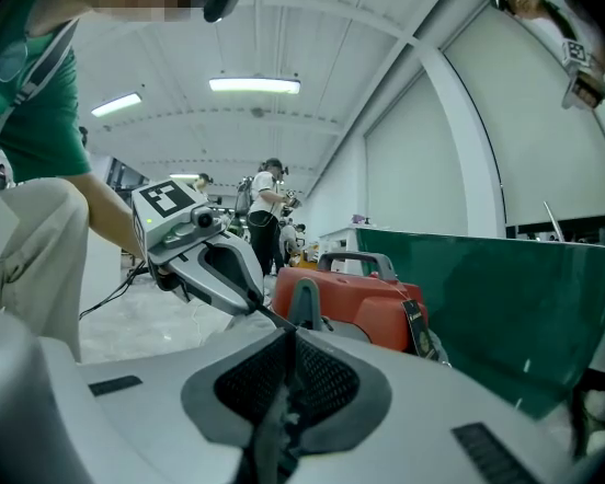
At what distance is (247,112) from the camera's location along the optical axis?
242.0 centimetres

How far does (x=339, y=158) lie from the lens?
10.691 feet

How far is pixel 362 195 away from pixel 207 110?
3.087 m

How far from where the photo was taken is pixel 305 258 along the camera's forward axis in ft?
9.188

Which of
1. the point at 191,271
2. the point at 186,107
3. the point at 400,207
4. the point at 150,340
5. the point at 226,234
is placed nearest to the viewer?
the point at 191,271

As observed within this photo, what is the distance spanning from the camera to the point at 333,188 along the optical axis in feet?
11.426

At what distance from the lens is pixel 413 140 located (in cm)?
149.4

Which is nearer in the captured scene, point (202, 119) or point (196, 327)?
point (196, 327)

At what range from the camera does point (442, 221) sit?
46.78 inches

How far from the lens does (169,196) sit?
0.536 ft

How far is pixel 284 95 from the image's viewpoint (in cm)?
212.8

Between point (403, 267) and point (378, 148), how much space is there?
2.297 m

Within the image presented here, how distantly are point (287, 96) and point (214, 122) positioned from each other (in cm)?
136.9

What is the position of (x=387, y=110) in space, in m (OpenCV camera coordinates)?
(1.221, -1.872, 1.882)

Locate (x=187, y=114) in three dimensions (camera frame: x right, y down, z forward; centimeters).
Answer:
(-207.3, -240.4, 224.1)

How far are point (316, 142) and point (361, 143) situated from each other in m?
1.199

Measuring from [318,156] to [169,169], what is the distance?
14.657 ft

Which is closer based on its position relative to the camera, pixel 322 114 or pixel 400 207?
pixel 400 207

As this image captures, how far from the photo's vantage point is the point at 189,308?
99.0 centimetres

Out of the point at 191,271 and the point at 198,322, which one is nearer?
the point at 191,271

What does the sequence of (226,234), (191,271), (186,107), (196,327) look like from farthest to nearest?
(186,107) → (196,327) → (226,234) → (191,271)

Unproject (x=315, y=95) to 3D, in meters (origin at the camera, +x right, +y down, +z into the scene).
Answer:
(0.225, -2.280, 2.119)

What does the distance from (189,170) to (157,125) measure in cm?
196.2
